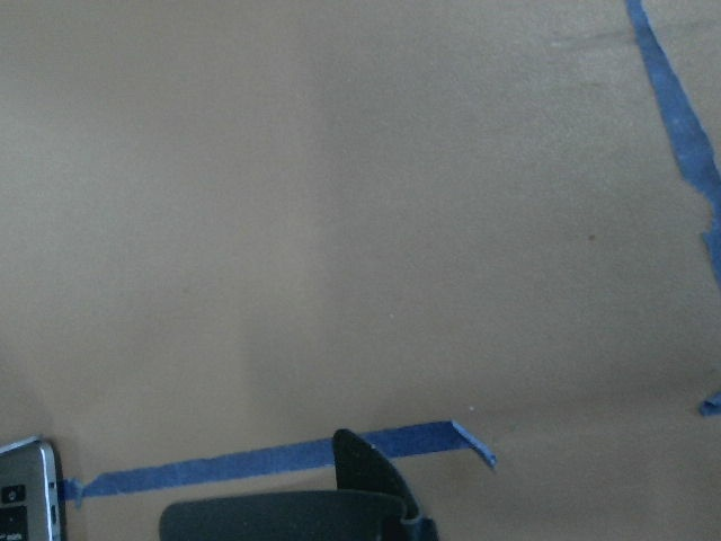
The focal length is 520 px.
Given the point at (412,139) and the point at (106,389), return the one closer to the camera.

The point at (412,139)

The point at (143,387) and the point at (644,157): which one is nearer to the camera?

The point at (644,157)

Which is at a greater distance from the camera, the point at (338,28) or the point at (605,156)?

The point at (338,28)

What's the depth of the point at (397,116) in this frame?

About 19.7 cm

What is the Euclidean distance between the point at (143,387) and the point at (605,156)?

About 20.6 cm

